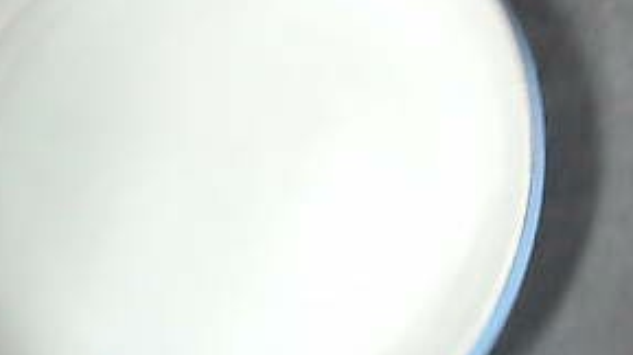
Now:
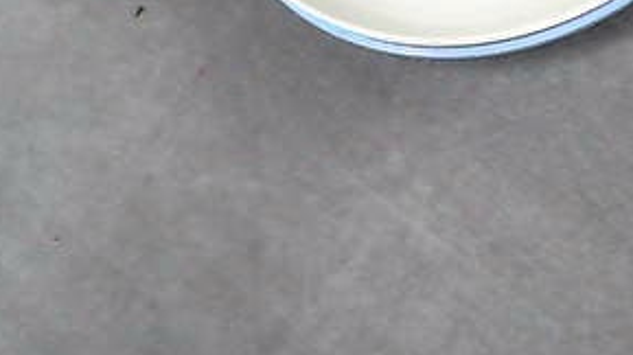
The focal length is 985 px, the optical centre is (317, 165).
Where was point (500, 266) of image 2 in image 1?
out of view
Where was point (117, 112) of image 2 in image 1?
out of view
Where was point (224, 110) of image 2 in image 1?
out of view
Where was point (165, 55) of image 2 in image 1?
out of view
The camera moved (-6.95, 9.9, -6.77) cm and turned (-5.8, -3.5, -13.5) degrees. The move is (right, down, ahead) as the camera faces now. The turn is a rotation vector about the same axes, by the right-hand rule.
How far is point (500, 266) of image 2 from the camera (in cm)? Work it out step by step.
Same point in image 1: out of view, so can't triangulate
Depth by eye ≈ 32.8 cm
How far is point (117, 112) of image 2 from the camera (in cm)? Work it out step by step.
Same point in image 1: out of view, so can't triangulate
Depth by eye ≈ 39.7 cm
